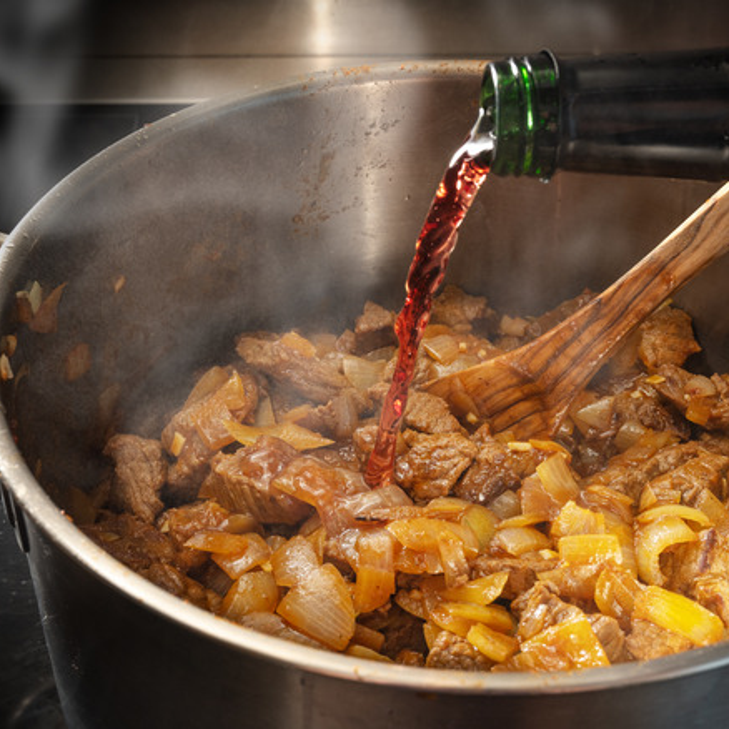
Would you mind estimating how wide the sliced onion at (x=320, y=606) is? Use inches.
0.7 in

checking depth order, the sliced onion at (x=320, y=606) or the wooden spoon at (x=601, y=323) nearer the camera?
the sliced onion

